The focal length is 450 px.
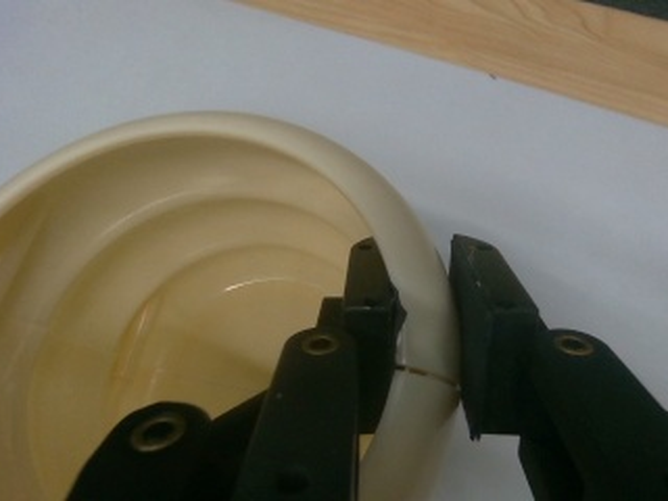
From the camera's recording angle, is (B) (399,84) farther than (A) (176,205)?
Yes

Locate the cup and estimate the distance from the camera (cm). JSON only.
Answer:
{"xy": [424, 303], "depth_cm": 7.5}

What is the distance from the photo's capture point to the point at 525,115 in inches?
8.48

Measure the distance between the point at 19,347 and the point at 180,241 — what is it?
43 mm

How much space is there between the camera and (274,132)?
0.09 meters

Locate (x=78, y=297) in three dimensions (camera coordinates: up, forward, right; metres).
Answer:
(-0.011, 0.116, -0.062)

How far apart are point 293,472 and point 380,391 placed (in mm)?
26

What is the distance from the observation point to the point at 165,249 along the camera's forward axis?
124 mm

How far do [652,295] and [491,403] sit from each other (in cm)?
14.5

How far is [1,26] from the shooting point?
29.7cm

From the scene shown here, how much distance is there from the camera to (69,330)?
117mm

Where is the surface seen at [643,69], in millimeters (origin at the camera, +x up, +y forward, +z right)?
(102, 240, 175)

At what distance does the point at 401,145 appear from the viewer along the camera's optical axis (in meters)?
0.22

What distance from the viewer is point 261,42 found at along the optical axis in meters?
0.26

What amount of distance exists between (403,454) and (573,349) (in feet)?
0.10

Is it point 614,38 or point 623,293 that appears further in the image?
point 614,38

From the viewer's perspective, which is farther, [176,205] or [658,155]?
[658,155]

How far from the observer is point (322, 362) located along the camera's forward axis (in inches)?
2.50
